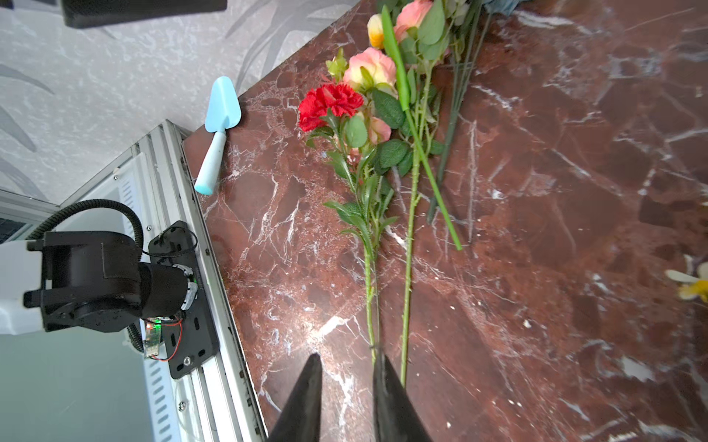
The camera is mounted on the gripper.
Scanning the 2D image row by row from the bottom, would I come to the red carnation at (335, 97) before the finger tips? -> no
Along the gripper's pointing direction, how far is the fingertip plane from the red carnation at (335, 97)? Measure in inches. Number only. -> 8.7
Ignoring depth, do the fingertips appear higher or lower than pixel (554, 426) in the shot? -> higher
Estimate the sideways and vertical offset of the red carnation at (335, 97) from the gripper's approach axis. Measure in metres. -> left: 0.013, up: 0.082
